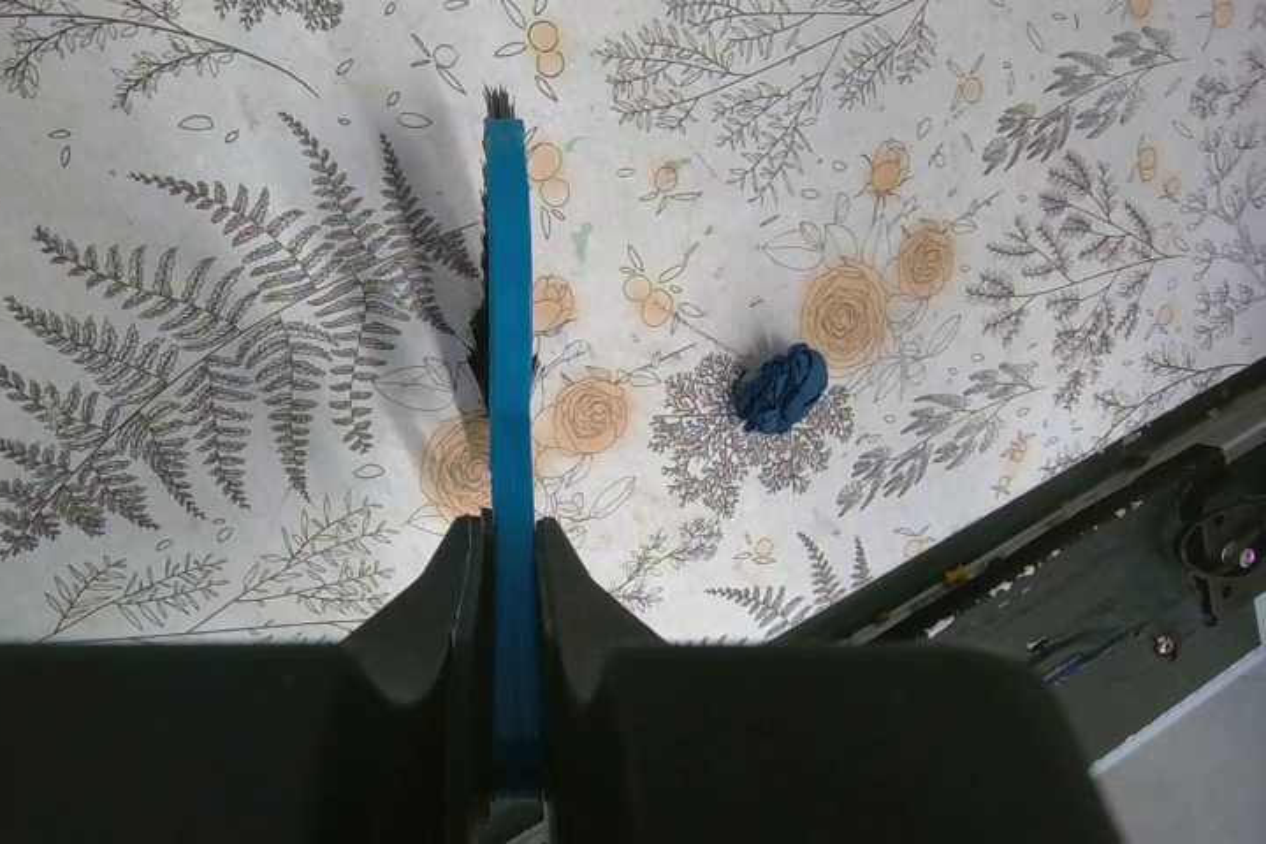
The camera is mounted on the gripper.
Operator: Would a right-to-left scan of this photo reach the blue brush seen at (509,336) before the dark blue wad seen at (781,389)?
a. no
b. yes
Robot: a. no
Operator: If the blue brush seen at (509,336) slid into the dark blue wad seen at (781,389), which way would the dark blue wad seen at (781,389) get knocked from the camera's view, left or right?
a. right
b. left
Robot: a. right
